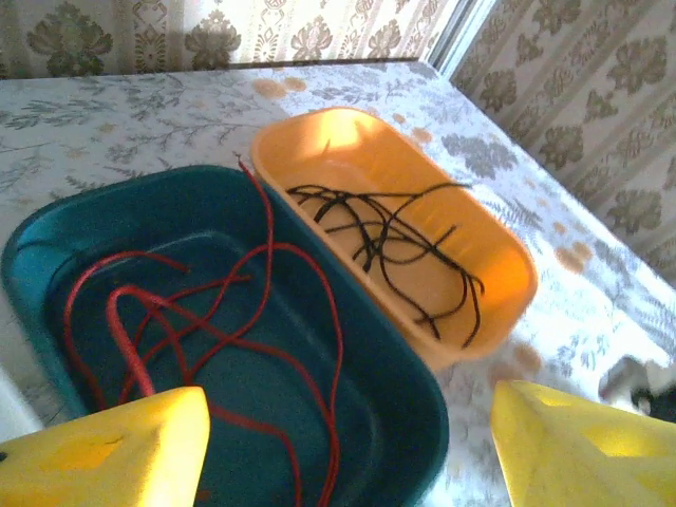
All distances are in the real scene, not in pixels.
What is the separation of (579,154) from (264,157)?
512mm

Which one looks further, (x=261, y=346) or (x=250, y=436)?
(x=261, y=346)

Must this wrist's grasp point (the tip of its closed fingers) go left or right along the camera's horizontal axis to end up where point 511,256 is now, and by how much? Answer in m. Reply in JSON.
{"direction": "right", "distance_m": 0.147}

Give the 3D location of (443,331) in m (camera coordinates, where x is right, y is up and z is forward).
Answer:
(0.086, -0.065, 0.348)

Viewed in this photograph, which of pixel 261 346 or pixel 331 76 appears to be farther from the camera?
pixel 331 76

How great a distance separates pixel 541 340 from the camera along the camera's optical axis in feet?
1.279

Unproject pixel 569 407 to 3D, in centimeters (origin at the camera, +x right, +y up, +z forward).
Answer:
(4.2, -2.8, 7.5)

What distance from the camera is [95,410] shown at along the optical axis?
224 mm

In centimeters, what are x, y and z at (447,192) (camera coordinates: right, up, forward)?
(9.8, 5.7, 38.2)

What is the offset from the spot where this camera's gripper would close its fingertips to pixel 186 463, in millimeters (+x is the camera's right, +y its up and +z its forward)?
(-33, -8, -11)

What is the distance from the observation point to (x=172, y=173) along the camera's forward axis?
0.269 meters

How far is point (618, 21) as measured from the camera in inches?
21.03

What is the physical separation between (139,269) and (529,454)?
0.897 ft

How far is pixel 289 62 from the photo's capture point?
0.547 m

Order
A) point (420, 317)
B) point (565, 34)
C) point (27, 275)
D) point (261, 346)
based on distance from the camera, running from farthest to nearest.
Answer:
1. point (565, 34)
2. point (420, 317)
3. point (261, 346)
4. point (27, 275)

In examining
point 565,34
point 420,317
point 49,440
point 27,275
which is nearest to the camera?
point 49,440

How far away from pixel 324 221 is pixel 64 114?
0.243 m

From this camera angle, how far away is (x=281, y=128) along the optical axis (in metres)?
0.345

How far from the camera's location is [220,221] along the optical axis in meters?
0.314

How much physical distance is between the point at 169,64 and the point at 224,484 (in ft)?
1.384

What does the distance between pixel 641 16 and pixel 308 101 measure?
43.4 centimetres

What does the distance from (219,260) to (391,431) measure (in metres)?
0.173

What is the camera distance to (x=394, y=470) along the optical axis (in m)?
0.239

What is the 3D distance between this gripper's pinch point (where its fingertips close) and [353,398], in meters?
0.201

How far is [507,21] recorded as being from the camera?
637 millimetres

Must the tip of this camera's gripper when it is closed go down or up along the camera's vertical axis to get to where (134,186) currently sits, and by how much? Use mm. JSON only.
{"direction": "up", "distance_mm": 76}

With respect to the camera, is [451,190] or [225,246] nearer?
[225,246]
